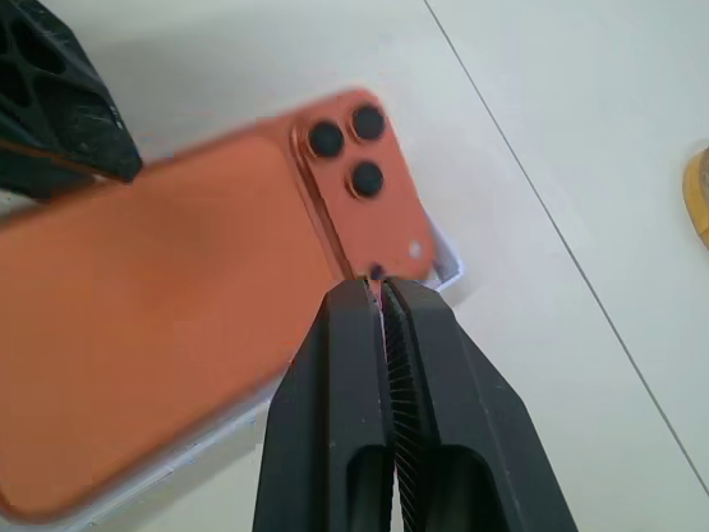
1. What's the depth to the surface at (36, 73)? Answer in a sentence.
That's 93 millimeters.
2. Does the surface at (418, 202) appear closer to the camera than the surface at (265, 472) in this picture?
Nope.
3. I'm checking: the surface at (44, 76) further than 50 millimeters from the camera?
Yep.
